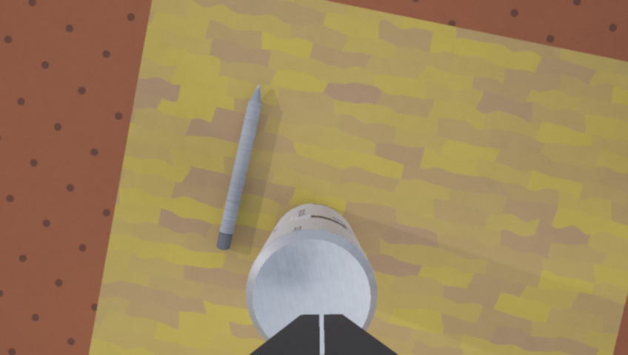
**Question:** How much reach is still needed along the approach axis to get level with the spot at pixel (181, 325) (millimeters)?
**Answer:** roughly 159 mm

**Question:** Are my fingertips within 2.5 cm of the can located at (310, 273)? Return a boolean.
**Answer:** false

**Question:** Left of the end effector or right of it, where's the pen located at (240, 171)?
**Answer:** left

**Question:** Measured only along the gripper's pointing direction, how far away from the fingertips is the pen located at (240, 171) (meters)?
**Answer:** roughly 0.14 m

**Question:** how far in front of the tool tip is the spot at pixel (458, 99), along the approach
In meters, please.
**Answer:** roughly 0.15 m

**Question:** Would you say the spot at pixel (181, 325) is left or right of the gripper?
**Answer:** left

